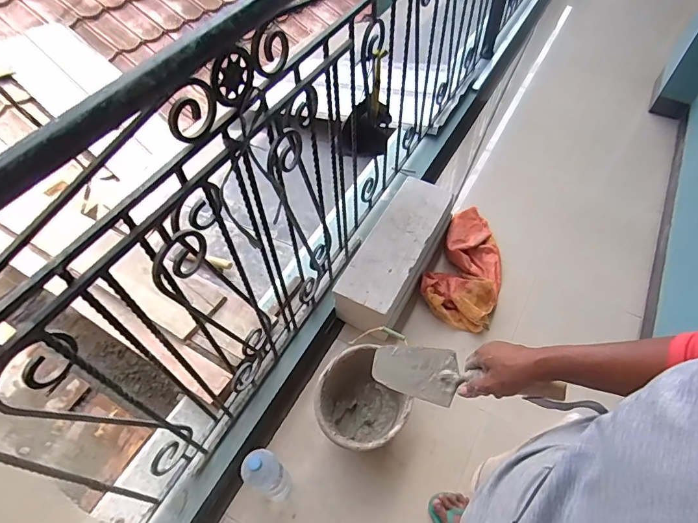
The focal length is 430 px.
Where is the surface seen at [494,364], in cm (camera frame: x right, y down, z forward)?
(20.2, 14.3, 58.4)

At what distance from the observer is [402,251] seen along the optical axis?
4.915 feet

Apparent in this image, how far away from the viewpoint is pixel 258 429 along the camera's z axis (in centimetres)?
136.3

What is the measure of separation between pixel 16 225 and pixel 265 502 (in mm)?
1537

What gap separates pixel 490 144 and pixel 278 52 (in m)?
1.505

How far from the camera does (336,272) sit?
160.8cm

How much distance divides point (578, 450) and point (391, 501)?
1.104 metres

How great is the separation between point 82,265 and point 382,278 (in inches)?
38.72

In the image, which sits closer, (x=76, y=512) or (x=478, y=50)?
(x=76, y=512)

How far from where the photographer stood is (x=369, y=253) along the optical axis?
1.481 meters

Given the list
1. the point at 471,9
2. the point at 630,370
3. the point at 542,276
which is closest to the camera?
the point at 630,370

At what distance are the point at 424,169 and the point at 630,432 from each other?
6.300ft

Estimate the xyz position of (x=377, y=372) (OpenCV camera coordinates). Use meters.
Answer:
(0.048, 0.179, 0.699)

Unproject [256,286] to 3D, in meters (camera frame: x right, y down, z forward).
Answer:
(-0.373, 0.102, 1.833)

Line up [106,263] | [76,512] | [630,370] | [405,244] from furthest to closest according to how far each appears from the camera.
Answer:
[405,244]
[76,512]
[106,263]
[630,370]

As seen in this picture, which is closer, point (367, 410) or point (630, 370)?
point (630, 370)

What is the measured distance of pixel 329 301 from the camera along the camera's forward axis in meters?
1.534

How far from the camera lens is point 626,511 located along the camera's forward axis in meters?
0.233

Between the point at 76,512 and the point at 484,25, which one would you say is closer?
the point at 76,512

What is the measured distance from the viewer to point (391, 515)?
1.247 m

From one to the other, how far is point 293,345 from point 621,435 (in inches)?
49.34

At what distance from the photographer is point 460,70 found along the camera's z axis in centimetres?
212.3

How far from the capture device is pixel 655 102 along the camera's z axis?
207.7 centimetres
